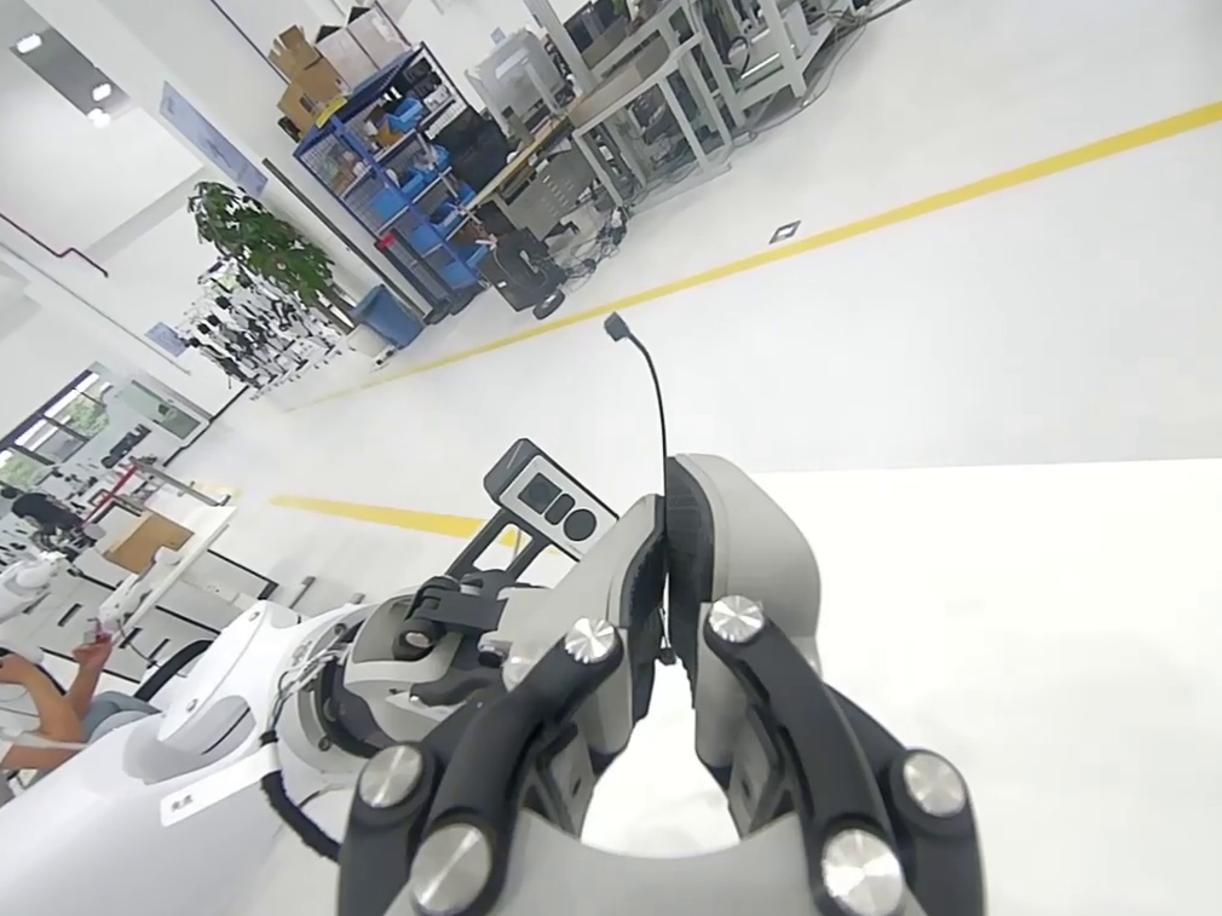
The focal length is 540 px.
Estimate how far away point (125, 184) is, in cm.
505.4
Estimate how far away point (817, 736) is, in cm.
7.0
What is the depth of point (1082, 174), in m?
1.610
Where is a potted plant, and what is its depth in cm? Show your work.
Pixel: (231, 218)
Opposite edges: (259, 279), (292, 228)
Apparent span = sqrt((292 - 259)^2 + (279 - 228)^2) = 61 px
Real span: about 55.4 cm
Depth = focal length * real span / apparent span = 540 * 55.4 / 61 = 490.4 cm
